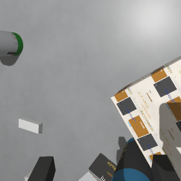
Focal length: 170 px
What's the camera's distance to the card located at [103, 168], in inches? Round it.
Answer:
Its depth is about 15 inches.
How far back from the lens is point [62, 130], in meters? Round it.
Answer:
That's 0.40 meters.
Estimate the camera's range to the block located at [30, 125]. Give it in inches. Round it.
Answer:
Looks like 16 inches.
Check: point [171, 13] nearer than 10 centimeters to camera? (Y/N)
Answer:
N
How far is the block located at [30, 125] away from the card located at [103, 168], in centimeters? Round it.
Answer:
Somewhere around 19 centimeters.
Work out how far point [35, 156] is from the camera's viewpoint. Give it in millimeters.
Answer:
Its depth is about 451 millimeters.
